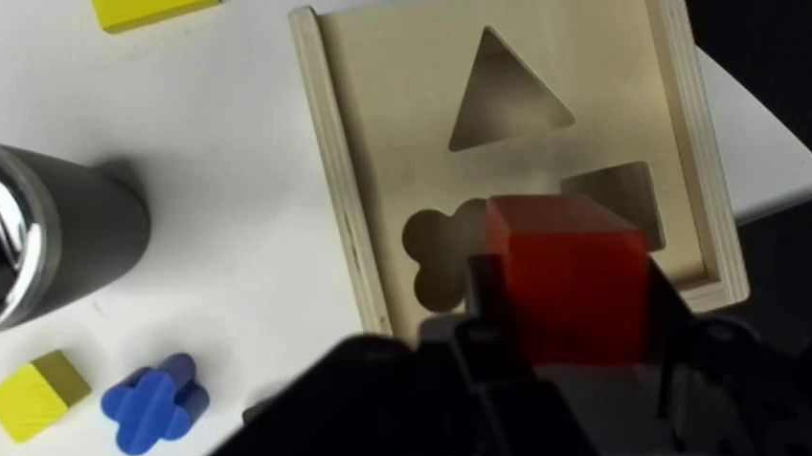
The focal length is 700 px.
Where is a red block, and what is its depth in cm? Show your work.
Location: (568, 279)
Opposite edges: (503, 280), (649, 280)
Size in the image = 649 - 503 = 146 px
True size ~ 3.1 cm
Depth = focal length * true size / size in the image = 700 * 3.1 / 146 = 14.9 cm
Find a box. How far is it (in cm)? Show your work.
Location: (472, 176)
Opposite edges: (332, 202), (710, 113)
Size in the image = sqrt((710 - 332)**2 + (202 - 113)**2) = 388 px
True size ~ 14.0 cm
Depth = focal length * true size / size in the image = 700 * 14.0 / 388 = 25.3 cm
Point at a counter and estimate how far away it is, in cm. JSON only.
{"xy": [233, 107], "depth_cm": 37.2}
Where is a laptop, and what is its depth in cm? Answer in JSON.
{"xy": [807, 270], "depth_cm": 39.9}
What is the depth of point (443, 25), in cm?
25.3
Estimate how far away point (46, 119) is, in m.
0.363
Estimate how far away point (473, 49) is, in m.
0.255
